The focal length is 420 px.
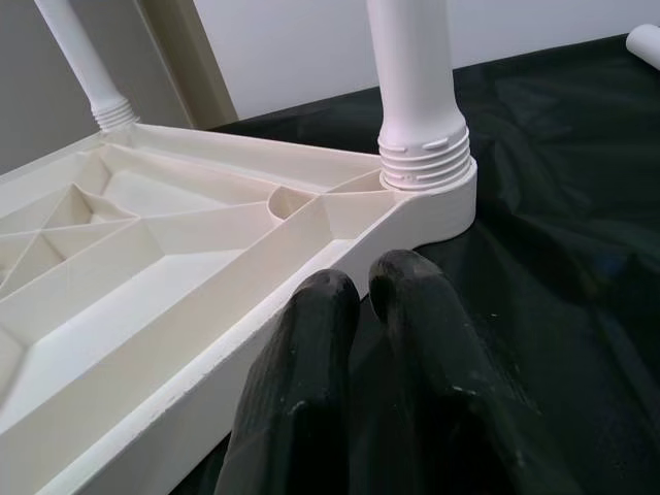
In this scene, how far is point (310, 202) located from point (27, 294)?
0.563ft

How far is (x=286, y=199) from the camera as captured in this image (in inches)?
10.33

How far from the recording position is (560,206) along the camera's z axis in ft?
0.81

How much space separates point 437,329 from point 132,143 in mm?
488

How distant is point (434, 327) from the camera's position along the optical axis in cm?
6.6

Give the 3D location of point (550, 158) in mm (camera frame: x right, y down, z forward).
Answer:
(153, -59, 290)

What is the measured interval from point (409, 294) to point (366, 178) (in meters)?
0.17

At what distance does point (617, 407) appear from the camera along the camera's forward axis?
5.64 inches

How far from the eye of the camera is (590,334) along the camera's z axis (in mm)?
168

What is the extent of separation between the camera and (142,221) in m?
0.27

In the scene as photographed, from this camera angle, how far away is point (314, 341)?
2.62 inches

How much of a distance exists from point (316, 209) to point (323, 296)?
0.517 ft

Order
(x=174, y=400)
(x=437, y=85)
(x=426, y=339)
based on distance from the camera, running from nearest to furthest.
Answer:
(x=426, y=339) < (x=174, y=400) < (x=437, y=85)

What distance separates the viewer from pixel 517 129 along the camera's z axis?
339 millimetres

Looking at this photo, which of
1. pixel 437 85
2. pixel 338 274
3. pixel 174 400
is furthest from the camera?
pixel 437 85

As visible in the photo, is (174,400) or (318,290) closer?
(318,290)

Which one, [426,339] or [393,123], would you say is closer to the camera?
[426,339]

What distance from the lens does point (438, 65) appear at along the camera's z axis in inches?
8.00

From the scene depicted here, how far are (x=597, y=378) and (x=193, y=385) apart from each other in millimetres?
146

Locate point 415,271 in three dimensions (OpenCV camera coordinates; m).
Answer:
(0.017, 0.006, 0.082)

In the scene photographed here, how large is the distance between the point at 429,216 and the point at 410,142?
40 millimetres

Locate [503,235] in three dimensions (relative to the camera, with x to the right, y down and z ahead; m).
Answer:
(0.097, -0.004, 0.233)

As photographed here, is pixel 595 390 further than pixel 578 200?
No
